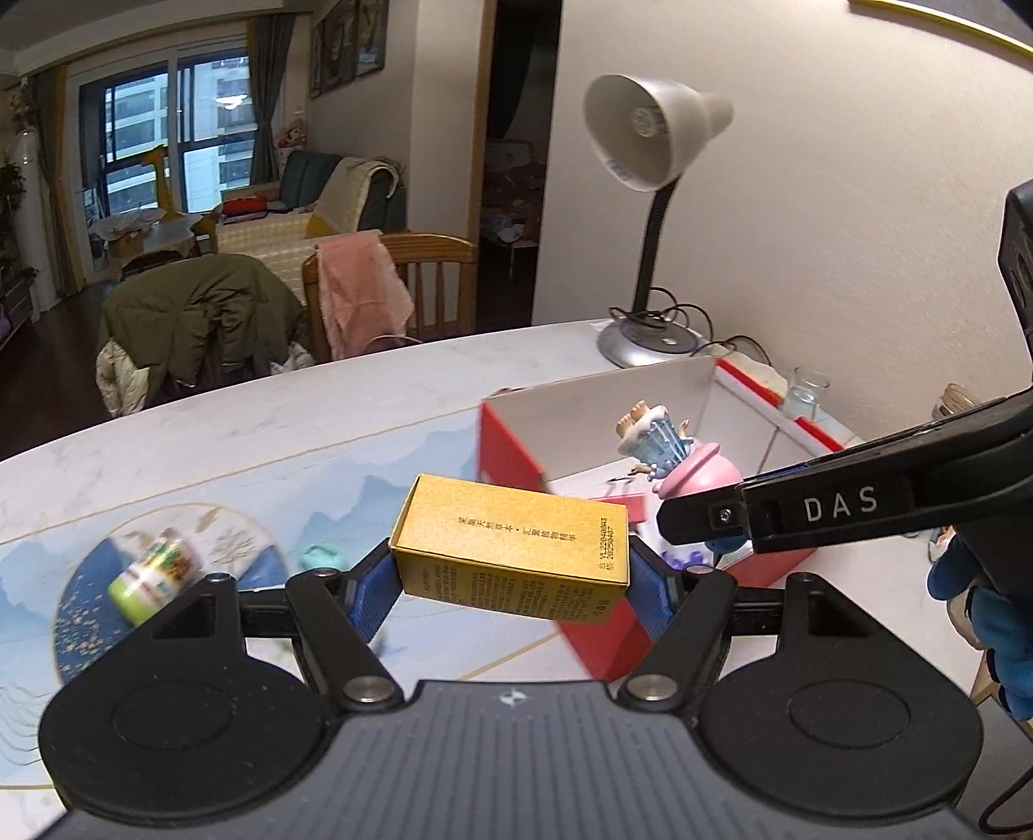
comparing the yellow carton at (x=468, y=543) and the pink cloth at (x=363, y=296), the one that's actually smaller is the yellow carton.
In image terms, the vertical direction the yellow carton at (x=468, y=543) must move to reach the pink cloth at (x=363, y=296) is up.
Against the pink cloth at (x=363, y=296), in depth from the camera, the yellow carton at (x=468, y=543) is closer.
